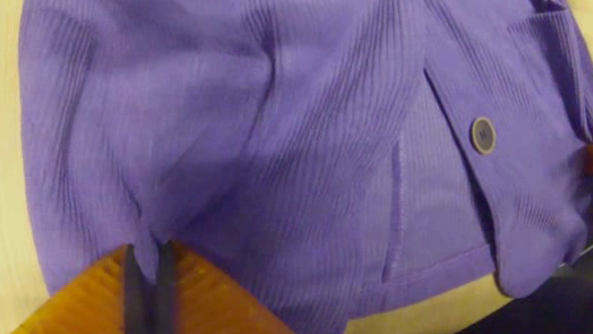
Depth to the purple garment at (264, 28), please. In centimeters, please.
16 centimeters
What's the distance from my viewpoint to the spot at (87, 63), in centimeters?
14 centimeters
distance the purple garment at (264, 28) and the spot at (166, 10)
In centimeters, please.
5 centimeters
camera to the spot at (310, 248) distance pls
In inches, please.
7 inches
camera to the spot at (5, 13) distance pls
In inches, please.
6 inches
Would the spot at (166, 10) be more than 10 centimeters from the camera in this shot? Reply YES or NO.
YES
